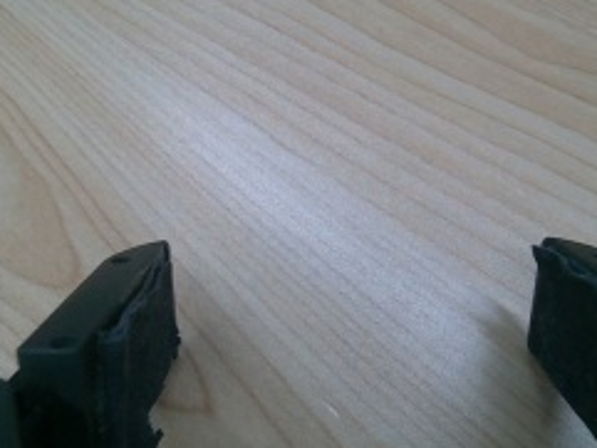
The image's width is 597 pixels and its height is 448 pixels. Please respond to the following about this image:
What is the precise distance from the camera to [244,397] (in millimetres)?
100

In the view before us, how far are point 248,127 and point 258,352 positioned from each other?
0.058 metres

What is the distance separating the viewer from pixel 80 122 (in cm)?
13.6

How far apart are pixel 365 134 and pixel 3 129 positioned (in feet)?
0.295

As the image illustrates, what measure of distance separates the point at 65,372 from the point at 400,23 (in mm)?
131

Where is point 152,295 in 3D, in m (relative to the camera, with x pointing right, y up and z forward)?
(-0.021, -0.010, 0.078)

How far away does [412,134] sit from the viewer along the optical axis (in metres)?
0.133

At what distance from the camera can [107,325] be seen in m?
0.067

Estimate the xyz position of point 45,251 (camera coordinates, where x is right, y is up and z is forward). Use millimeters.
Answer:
(-55, -6, 117)

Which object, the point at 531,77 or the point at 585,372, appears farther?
the point at 531,77

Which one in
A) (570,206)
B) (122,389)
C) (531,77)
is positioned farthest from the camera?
(531,77)

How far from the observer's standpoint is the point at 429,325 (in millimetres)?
107

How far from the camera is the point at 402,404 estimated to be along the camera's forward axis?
99 mm

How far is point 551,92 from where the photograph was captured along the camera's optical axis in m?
0.139

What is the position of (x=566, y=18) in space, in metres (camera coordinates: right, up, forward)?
(0.077, 0.059, 0.155)

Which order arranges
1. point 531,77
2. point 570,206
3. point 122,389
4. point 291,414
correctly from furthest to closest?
point 531,77
point 570,206
point 291,414
point 122,389

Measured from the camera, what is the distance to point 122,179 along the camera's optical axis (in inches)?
4.99

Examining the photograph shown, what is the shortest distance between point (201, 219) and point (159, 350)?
45 mm

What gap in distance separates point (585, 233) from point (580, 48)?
0.061m

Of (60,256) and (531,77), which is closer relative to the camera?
(60,256)

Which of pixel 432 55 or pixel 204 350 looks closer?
pixel 204 350

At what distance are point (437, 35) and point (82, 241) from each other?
0.355 feet

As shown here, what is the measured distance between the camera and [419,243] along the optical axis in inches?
4.60
